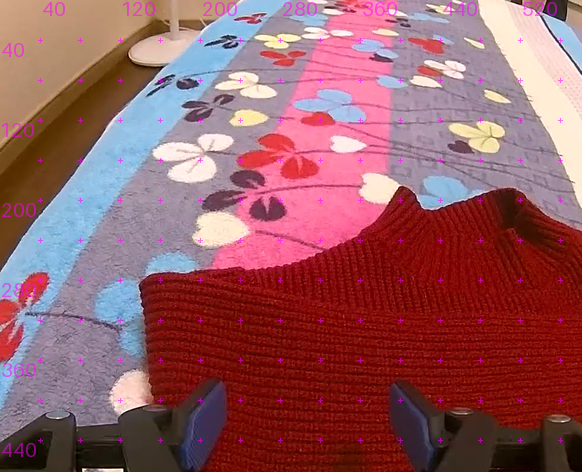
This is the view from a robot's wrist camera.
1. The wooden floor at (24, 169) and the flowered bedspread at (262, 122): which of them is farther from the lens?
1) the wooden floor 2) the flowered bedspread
1
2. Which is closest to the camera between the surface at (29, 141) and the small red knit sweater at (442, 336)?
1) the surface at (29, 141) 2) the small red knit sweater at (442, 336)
2
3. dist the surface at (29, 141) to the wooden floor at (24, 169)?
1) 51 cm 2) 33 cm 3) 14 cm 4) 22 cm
3
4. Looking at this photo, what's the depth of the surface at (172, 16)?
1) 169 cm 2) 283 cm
1
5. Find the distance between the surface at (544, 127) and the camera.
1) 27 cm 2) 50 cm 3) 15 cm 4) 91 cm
2
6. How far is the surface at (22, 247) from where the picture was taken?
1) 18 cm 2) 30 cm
2
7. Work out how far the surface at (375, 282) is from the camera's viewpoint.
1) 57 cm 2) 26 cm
2
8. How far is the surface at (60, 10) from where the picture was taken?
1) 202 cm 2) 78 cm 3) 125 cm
3
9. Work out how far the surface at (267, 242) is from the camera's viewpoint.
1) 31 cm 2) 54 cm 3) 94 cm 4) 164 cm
1
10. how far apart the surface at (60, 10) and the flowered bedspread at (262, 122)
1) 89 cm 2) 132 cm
2
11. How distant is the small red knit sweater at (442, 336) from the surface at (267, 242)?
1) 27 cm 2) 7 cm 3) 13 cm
3
